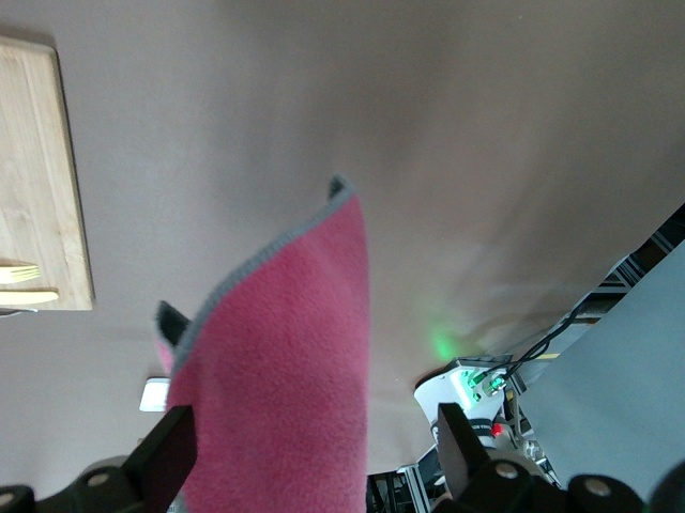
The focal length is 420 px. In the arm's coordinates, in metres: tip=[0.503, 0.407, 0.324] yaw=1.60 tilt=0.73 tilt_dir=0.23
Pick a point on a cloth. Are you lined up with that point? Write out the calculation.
Cloth: pixel (289, 364)
Going straight down, the gripper lands at: (316, 396)
Error right in the picture ≈ -0.009 m
Error up in the picture ≈ 0.007 m
Picture right, in the arm's axes = (cos(yaw), sin(yaw)) = (cos(1.60), sin(1.60)) = (-0.029, 1.000)
Picture up, in the arm's axes = (-sin(yaw), cos(yaw)) = (-1.000, -0.029)
Move = error right * picture right + error up * picture up = -0.009 * (-0.029, 1.000) + 0.007 * (-1.000, -0.029) = (-0.007, -0.009) m
New position = tip + move = (0.503, 0.407) + (-0.007, -0.009) = (0.496, 0.398) m
Length of the move = sqrt((-0.007)^2 + (-0.009)^2) = 0.011 m
Lined up (within 0.02 m)? 0.011 < 0.02, so yes
